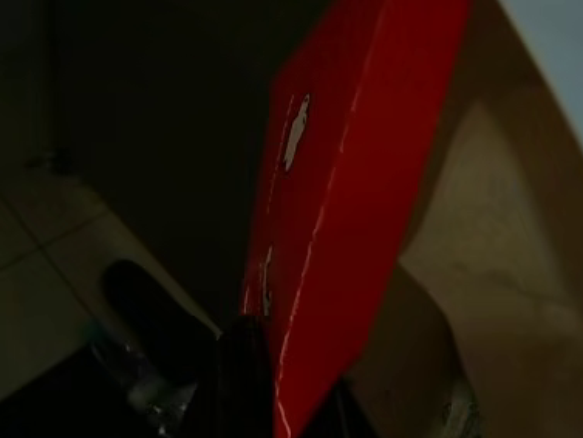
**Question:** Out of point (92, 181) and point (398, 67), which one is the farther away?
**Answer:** point (92, 181)

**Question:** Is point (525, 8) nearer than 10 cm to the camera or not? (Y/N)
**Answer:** Y

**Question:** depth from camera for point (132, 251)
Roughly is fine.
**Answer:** 95 cm

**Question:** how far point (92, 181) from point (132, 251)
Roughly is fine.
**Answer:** 13 cm

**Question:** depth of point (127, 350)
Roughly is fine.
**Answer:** 85 cm

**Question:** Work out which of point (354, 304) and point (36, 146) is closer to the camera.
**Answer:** point (354, 304)

